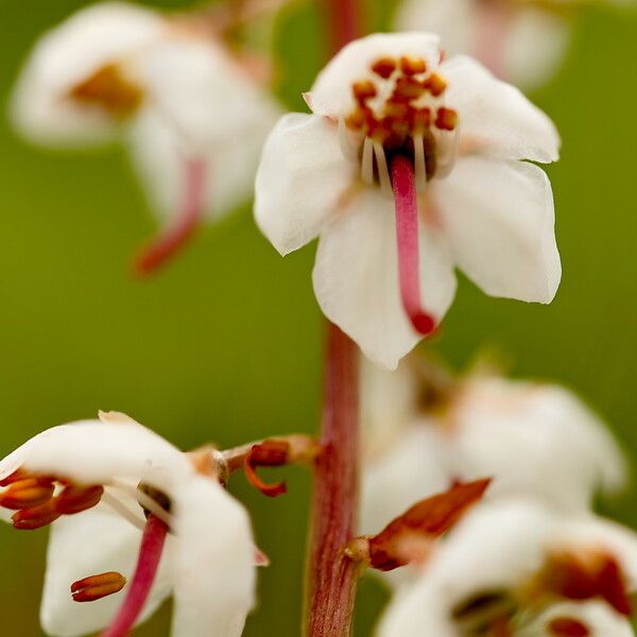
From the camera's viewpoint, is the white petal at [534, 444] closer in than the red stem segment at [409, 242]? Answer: no
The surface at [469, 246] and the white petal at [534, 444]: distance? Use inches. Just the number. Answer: 0.9
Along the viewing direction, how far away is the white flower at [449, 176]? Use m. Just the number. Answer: 0.112
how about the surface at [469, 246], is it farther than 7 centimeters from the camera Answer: yes
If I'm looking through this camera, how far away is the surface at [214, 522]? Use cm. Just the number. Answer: 9.7
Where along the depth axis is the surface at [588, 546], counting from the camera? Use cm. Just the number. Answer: 9.9
